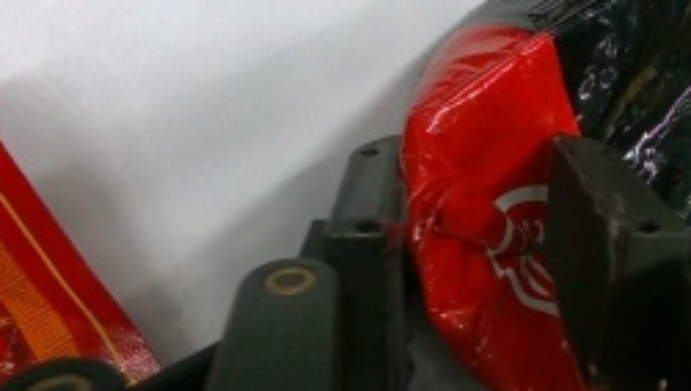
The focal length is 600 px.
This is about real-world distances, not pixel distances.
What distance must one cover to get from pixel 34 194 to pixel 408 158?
0.182 ft

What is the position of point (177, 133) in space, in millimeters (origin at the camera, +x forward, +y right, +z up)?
(120, -32, 12)

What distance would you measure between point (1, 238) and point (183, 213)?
0.029 meters

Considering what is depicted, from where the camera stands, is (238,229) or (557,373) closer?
(557,373)

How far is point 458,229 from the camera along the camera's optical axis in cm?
8.0

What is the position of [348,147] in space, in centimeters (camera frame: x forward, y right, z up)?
(11.9, 0.1, 1.0)

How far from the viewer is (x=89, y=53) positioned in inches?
4.91

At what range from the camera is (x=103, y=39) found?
12.5 cm

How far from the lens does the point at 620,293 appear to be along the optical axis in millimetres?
65

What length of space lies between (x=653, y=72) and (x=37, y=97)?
0.115 m

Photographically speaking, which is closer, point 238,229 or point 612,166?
point 612,166

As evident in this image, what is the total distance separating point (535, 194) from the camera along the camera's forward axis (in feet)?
0.276

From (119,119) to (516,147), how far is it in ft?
0.254

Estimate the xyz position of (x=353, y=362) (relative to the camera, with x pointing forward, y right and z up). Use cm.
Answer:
(7.6, 0.1, -2.1)

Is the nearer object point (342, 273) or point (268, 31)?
point (342, 273)

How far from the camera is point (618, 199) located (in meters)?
0.068

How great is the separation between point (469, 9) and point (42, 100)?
88 mm

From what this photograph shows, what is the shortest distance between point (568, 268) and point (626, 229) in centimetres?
1.5

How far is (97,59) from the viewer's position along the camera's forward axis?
0.408 ft

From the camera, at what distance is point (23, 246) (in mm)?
94

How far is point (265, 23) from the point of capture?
127mm
